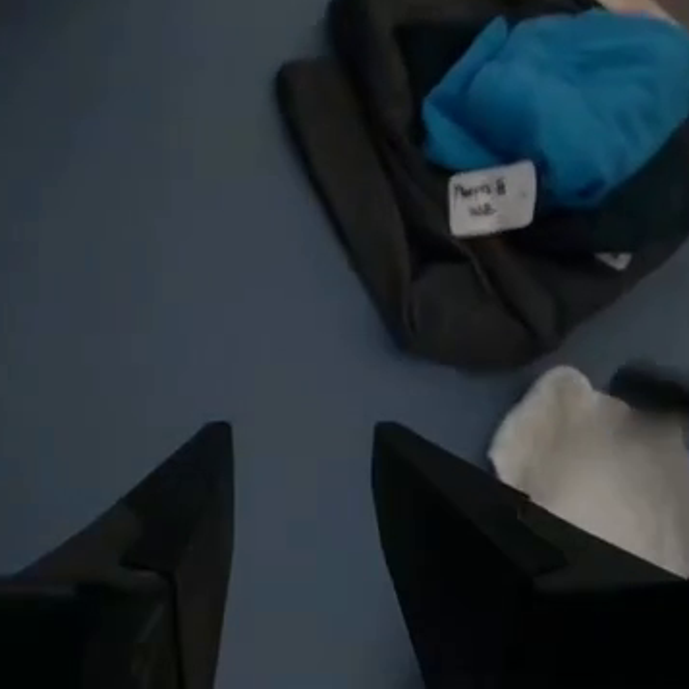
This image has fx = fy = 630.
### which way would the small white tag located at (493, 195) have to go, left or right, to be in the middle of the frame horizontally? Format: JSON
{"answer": "left"}

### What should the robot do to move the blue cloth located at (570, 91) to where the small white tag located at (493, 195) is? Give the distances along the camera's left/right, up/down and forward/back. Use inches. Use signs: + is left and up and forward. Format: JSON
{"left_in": 1.6, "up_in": -2.2, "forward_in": 0.4}

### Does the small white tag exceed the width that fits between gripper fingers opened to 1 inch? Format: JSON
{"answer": true}

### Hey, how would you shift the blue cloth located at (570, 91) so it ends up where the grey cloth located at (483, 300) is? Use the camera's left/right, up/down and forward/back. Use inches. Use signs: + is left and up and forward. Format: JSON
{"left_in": 1.7, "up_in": -4.6, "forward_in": 0.6}

